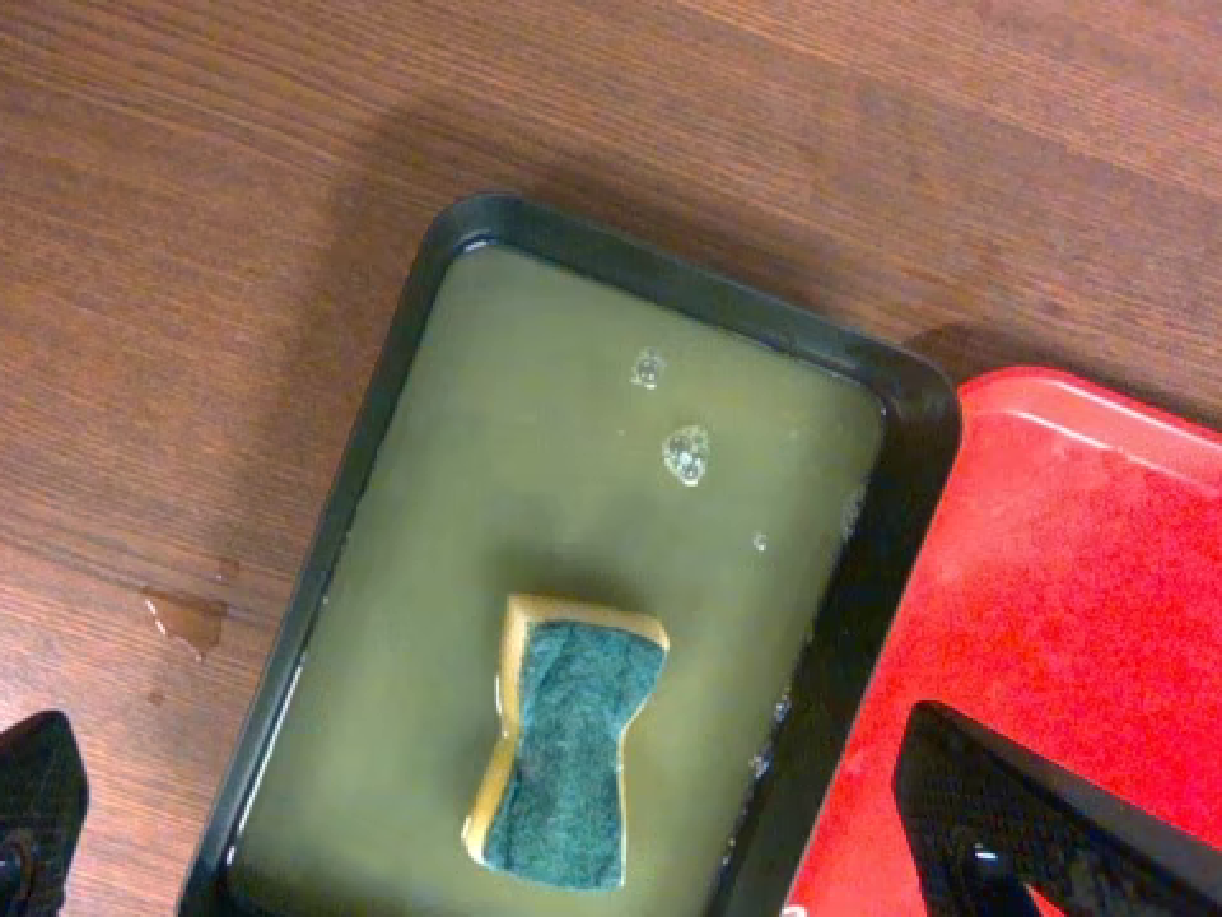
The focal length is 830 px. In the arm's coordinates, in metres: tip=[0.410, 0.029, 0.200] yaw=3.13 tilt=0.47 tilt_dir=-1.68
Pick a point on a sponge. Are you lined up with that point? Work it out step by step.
Sponge: pixel (581, 650)
Where the gripper would land: (465, 557)
Error right in the picture ≈ 0.038 m
Error up in the picture ≈ -0.028 m
Picture right, in the arm's axes = (cos(yaw), sin(yaw)) = (cos(3.13), sin(3.13)) = (-1.000, 0.012)
Picture up, in the arm's axes = (-sin(yaw), cos(yaw)) = (-0.012, -1.000)
Move = error right × picture right + error up × picture up = 0.038 × (-1.000, 0.012) + (-0.028) × (-0.012, -1.000) = (-0.038, 0.028) m
Target = tip + move = (0.410, 0.029) + (-0.038, 0.028) = (0.372, 0.057) m
Distance to move = √((-0.038)² + 0.028²) = 0.047 m
Lined up (within 0.02 m)? 0.047 ≥ 0.02, so no
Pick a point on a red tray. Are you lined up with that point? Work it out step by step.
Red tray: pixel (1101, 620)
Where the gripper would land: (465, 557)
Error right in the picture ≈ 0.246 m
Error up in the picture ≈ -0.024 m
Picture right, in the arm's axes = (cos(yaw), sin(yaw)) = (cos(3.13), sin(3.13)) = (-1.000, 0.012)
Picture up, in the arm's axes = (-sin(yaw), cos(yaw)) = (-0.012, -1.000)
Move = error right × picture right + error up × picture up = 0.246 × (-1.000, 0.012) + (-0.024) × (-0.012, -1.000) = (-0.246, 0.027) m
Target = tip + move = (0.410, 0.029) + (-0.246, 0.027) = (0.164, 0.056) m
Distance to move = √((-0.246)² + 0.027²) = 0.247 m
Lined up (within 0.02 m)? 0.247 ≥ 0.02, so no
